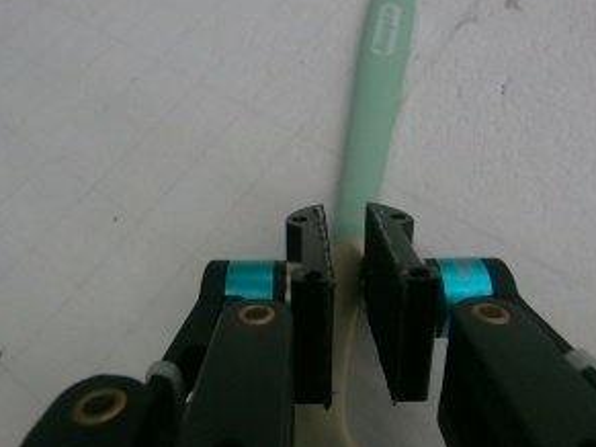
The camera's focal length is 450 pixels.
Input: At what distance from the camera does the point at x=547, y=119 appear in mm? Digits only.
Output: 132
Input: Does the photo show a handle?
Output: Yes
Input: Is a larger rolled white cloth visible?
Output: No
